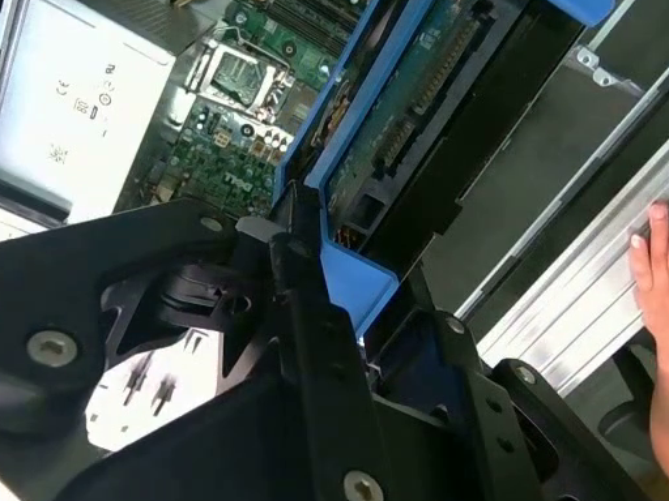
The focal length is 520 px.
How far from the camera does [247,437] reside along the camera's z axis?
0.231 ft

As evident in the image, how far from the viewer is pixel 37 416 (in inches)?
2.37

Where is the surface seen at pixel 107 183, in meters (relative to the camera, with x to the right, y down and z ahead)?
(-0.138, -0.041, 0.312)

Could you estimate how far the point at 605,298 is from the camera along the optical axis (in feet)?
1.88

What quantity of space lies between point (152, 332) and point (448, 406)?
0.06m

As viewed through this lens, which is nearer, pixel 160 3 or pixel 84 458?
pixel 84 458

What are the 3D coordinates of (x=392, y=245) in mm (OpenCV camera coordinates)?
(14, -1, 131)

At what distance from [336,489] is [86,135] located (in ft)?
0.96

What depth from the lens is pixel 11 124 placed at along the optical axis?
290mm

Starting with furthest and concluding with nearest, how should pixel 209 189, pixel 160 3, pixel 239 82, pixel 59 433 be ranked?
pixel 209 189 → pixel 239 82 → pixel 160 3 → pixel 59 433

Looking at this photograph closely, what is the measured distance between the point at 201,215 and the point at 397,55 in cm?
7.1

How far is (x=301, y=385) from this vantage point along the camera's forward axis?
0.07 metres

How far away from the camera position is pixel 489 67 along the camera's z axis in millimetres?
114

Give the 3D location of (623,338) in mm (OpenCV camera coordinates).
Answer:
(333, 102, 602)

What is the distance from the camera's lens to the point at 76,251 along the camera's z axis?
0.08 meters

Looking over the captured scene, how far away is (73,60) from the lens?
27.6 cm

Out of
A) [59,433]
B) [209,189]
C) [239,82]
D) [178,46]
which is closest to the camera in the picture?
[59,433]

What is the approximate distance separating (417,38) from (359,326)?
0.08m

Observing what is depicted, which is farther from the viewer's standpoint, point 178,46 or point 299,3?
point 299,3

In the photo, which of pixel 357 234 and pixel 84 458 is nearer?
pixel 84 458

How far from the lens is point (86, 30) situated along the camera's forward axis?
26.9 centimetres

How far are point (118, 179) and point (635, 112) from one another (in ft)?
0.99
